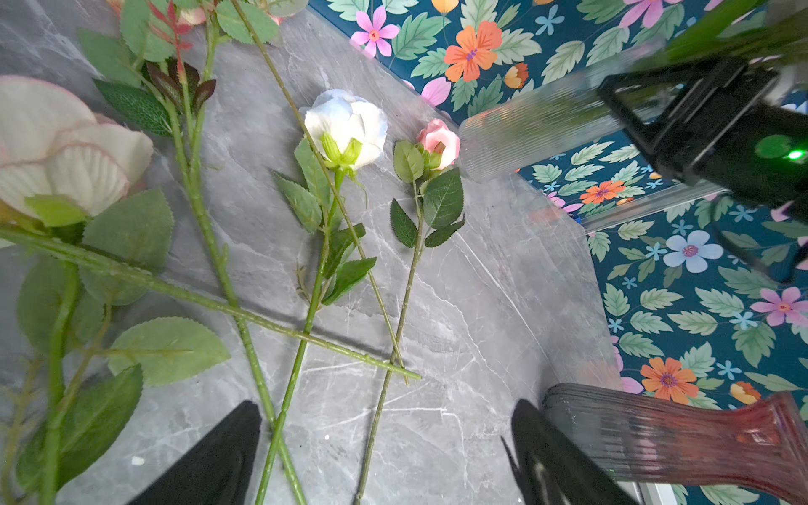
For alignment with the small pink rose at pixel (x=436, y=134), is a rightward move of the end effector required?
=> yes
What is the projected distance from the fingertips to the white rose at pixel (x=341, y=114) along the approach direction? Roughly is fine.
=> The white rose at pixel (x=341, y=114): 19 centimeters.
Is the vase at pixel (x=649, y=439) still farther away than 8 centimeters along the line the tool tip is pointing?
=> yes
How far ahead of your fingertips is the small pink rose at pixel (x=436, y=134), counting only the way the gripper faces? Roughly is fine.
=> Around 30 centimeters forward.
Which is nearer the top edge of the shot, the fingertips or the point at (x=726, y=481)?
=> The fingertips are closer to the top edge than the point at (x=726, y=481).
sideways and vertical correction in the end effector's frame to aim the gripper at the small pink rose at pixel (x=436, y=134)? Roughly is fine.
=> Shift 5 centimeters right and 6 centimeters up.
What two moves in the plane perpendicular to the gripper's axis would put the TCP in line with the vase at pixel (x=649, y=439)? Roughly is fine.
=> The gripper should go 29 centimeters right and 23 centimeters down.
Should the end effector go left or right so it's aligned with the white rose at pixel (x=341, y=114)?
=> Pretty sure it's left.
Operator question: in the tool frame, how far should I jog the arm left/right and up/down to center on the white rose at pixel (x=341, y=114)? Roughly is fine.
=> It's 4 centimeters left and 8 centimeters up.
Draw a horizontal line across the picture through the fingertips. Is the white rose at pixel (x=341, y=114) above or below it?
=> The white rose at pixel (x=341, y=114) appears above the fingertips in the picture.
